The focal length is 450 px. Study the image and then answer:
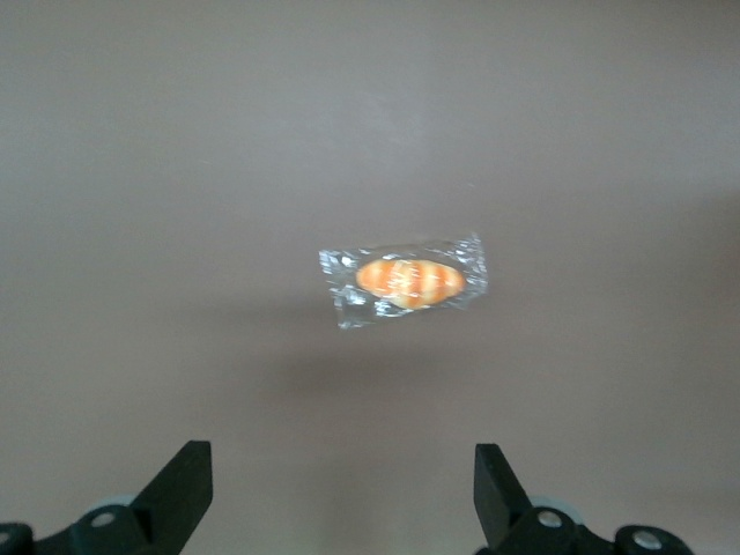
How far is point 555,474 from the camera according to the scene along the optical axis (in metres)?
0.641

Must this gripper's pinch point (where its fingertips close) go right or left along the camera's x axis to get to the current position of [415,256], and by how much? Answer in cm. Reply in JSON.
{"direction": "right", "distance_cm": 6.7}

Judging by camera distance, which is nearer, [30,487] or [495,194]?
[495,194]

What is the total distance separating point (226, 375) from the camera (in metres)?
0.599

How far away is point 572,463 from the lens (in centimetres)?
63.9

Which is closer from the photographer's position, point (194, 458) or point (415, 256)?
point (194, 458)

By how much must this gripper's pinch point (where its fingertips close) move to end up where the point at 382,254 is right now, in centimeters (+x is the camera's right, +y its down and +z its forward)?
(2.4, -8.9, 41.3)

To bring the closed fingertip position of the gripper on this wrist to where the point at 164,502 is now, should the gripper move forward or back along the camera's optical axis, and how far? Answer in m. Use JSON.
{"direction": "back", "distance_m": 0.050}

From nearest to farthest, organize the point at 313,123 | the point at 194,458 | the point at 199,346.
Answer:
the point at 194,458
the point at 313,123
the point at 199,346

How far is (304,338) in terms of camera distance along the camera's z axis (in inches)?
23.37

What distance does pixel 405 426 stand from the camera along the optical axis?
2.033 feet

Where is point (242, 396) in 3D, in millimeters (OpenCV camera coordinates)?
(-177, 152, 605)

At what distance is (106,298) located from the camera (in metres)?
0.575

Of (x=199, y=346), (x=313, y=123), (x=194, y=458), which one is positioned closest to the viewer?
(x=194, y=458)

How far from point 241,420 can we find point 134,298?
0.213 metres

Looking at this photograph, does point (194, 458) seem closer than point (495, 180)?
Yes

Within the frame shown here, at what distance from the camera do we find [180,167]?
54.9cm

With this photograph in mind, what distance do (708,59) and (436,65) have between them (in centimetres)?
33.4

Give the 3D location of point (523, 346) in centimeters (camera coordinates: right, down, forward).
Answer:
(20.3, 8.5, 60.7)

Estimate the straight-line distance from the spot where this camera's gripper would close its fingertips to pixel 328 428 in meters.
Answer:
0.480

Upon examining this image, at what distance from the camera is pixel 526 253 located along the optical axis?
0.585 metres

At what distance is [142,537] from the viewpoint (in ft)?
0.320

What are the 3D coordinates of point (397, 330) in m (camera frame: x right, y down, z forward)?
(0.032, 0.062, 0.596)

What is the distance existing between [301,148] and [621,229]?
426mm

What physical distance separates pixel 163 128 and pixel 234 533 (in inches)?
22.04

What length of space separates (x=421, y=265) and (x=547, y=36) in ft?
1.030

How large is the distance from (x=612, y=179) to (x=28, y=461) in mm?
864
